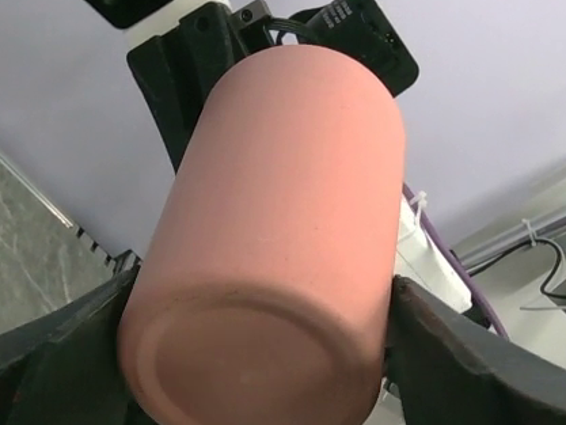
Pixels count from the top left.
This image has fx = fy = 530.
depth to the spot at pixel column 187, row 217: 4.9 in
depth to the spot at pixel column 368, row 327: 4.5 in
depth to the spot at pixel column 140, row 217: 32.1 in
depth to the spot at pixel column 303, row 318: 4.3 in
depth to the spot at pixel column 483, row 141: 31.8 in
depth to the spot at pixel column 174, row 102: 9.7 in
